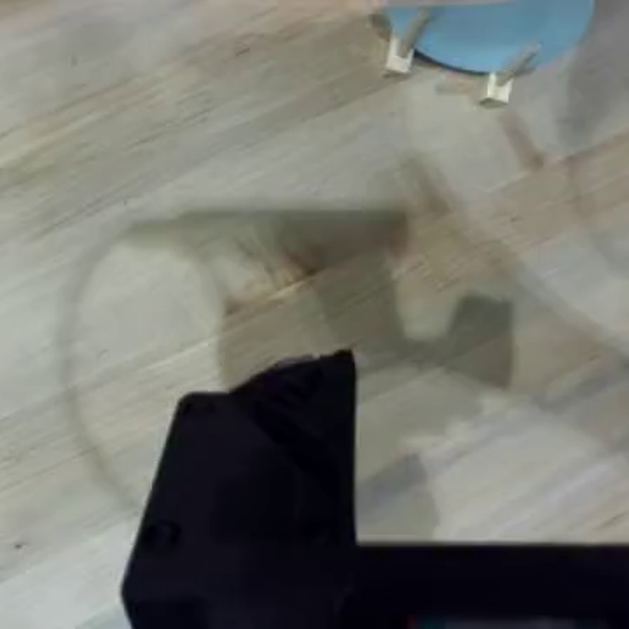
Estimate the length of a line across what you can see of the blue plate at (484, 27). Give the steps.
Actual span ≈ 10.0 cm
Opposite edges: (417, 44), (586, 28)
Span in the image = √((586 - 417)² + (44 - 28)²) = 170 px
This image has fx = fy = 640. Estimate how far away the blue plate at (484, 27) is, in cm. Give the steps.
Depth = focal length × actual span / span in the image = 640 × 10.0 / 170 = 37.6 cm
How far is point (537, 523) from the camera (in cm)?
45.0
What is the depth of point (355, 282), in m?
0.421
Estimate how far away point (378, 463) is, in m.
0.430
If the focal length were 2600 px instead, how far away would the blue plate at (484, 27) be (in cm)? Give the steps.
Depth = focal length × actual span / span in the image = 2600 × 10.0 / 170 = 152.9 cm
